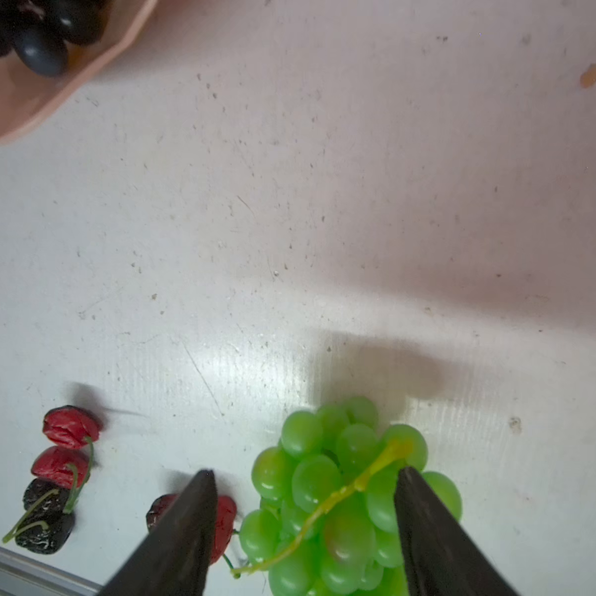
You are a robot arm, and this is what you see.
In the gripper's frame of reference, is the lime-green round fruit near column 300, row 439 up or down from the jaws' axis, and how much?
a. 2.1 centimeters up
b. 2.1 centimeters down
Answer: b
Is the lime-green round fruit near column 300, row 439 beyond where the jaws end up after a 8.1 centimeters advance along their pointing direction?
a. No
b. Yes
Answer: a
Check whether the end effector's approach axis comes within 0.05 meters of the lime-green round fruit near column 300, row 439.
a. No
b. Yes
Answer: b
